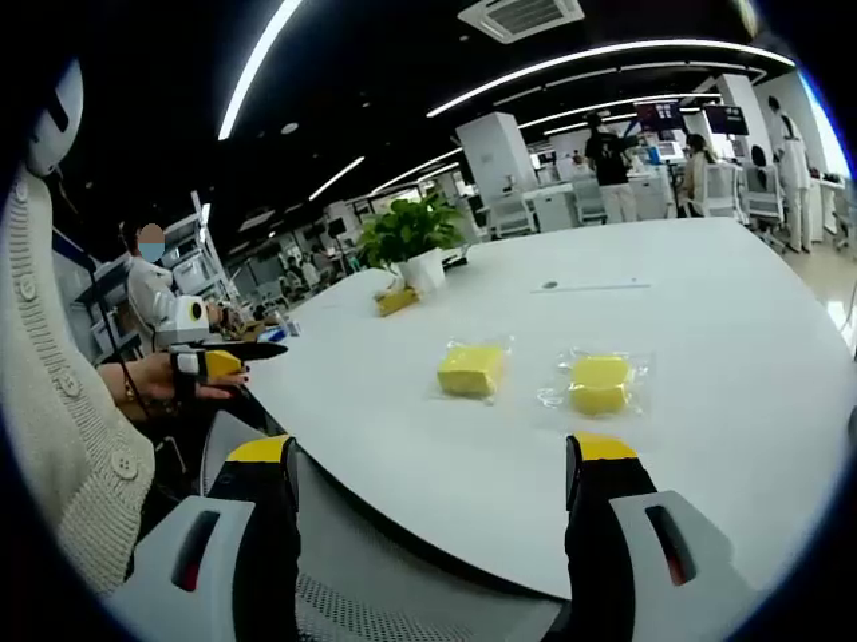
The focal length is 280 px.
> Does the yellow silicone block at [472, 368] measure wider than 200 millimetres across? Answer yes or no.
No.
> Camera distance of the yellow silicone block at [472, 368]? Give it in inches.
15.7 inches.
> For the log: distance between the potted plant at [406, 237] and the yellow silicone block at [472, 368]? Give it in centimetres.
52.7 centimetres.
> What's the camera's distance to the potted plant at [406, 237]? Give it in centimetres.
80.6 centimetres.
